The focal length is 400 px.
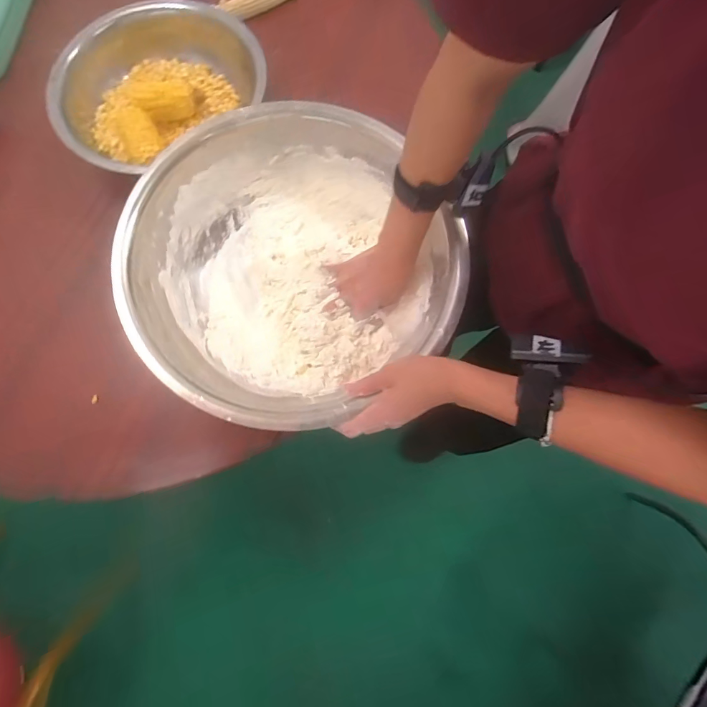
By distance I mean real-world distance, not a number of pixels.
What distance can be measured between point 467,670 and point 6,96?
2.024 m

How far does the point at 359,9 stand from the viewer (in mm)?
685

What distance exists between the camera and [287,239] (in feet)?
1.997

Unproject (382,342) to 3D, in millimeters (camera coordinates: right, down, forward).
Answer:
(32, -19, 534)

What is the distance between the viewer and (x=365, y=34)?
2.312ft

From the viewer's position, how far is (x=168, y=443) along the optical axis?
0.540m

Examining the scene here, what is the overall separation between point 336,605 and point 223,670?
52.3 cm

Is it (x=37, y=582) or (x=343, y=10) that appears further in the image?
(x=37, y=582)

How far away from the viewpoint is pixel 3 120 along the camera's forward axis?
0.608 m

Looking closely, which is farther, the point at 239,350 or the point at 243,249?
the point at 243,249

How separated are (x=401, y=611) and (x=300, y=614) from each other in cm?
47.4

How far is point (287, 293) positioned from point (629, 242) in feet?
1.290

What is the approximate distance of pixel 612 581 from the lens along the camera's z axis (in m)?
1.573

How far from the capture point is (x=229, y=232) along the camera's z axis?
60.0 cm

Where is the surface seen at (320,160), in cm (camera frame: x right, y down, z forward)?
(-5.4, -29.6, 58.3)

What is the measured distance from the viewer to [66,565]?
1.109 metres

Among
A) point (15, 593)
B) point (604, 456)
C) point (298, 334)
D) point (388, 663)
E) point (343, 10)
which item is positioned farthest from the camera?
point (388, 663)

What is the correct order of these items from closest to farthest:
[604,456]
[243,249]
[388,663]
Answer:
[604,456], [243,249], [388,663]

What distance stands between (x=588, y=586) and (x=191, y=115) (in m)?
1.863

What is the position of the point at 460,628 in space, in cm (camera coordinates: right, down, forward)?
(36.2, 96.9, 161.4)

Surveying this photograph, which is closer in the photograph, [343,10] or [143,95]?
[143,95]

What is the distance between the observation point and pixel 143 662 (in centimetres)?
173.2

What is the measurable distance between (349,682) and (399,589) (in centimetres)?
35.9
